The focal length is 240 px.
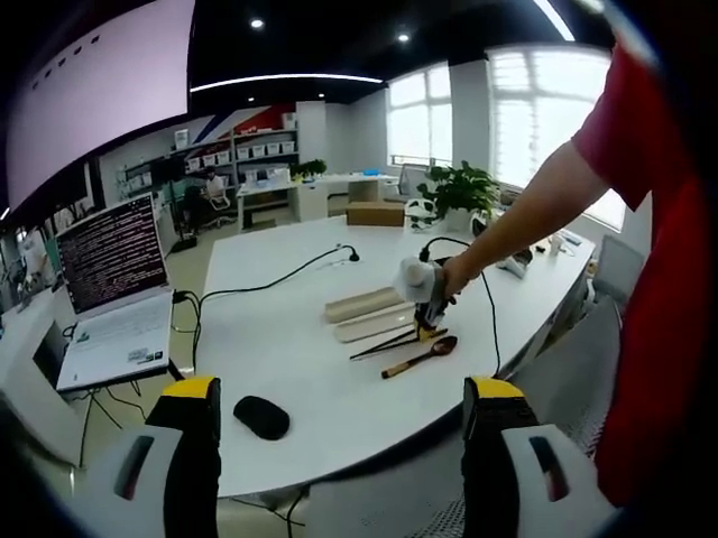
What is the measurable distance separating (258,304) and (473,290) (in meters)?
0.622

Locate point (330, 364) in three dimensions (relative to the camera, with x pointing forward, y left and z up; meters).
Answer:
(0.445, 0.052, -0.182)

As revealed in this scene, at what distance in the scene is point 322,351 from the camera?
0.479 metres

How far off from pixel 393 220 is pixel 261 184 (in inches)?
83.65

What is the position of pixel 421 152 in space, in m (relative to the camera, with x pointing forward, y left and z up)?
(3.361, -1.035, 1.929)

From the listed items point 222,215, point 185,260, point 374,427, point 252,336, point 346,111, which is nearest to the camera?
point 374,427

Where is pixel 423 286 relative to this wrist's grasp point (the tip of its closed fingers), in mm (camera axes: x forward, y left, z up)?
(263, -114, 28)

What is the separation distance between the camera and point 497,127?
2008 millimetres

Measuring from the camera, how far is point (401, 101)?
3345mm

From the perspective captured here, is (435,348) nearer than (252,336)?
Yes

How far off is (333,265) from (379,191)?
2498 mm

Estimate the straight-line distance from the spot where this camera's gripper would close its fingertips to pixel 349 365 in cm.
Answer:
34.4

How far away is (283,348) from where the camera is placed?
1.602 ft

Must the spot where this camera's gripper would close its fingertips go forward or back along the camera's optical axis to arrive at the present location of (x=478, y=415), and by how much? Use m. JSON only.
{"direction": "back", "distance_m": 0.052}

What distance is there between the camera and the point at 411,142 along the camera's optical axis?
11.433 feet

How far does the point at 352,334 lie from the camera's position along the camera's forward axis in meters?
0.516

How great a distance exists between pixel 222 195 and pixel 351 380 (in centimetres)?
469.0

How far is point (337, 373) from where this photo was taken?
0.425 metres

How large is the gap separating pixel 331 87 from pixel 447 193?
15.657ft

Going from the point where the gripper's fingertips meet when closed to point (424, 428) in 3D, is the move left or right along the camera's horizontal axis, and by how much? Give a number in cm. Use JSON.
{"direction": "right", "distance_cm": 11.2}

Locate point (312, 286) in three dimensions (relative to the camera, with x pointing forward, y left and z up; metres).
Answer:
(0.702, 0.133, -0.039)

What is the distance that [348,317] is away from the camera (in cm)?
56.7

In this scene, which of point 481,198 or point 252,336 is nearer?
point 252,336

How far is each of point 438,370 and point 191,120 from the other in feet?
18.469

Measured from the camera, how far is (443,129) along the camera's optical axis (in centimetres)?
280.9

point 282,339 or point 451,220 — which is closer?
point 282,339

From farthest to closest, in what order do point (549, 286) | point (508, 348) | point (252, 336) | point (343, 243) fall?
1. point (343, 243)
2. point (549, 286)
3. point (252, 336)
4. point (508, 348)
